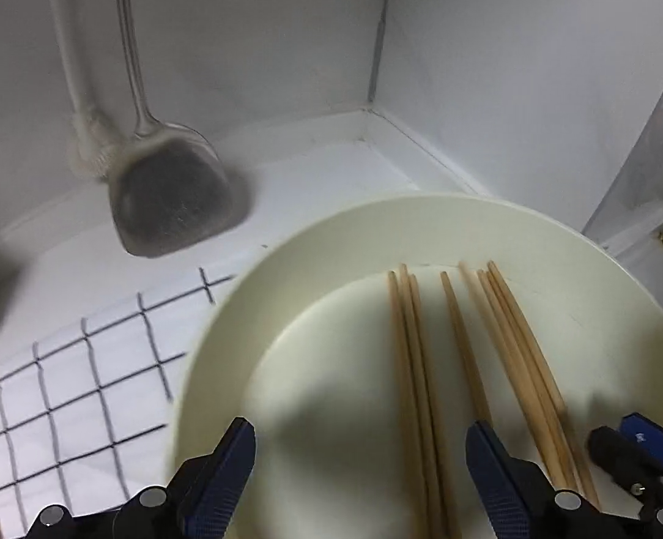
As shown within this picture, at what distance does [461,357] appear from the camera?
20.5 centimetres

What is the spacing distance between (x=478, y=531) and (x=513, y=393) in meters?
0.083

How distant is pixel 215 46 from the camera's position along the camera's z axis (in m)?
0.267

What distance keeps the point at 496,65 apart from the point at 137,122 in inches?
10.22

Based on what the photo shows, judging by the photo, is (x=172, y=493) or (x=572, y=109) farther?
(x=572, y=109)

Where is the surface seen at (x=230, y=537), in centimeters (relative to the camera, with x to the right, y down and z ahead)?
(-4.8, 11.7, 13.2)

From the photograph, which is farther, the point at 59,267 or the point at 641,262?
the point at 641,262

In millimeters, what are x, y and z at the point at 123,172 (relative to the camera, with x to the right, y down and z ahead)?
(-146, -73, 230)

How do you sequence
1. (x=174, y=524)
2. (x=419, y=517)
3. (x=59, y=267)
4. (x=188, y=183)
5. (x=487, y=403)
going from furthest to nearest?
(x=59, y=267)
(x=188, y=183)
(x=487, y=403)
(x=419, y=517)
(x=174, y=524)

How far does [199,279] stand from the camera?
241mm

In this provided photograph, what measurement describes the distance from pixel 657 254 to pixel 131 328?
539 mm

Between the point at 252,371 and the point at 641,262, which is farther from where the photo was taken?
the point at 641,262

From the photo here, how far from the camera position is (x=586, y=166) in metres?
0.196

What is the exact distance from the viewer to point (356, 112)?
0.377m

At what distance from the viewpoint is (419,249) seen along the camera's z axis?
9.33 inches

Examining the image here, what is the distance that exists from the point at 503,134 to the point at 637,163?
104 millimetres

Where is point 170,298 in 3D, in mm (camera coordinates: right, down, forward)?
(-107, 16, 233)

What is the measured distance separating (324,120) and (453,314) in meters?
0.247

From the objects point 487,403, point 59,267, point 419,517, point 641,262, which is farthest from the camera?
point 641,262

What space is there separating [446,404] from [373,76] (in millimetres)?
332

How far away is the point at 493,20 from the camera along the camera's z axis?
21.2 cm

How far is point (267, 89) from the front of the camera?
32.2cm

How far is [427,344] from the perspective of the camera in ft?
0.687
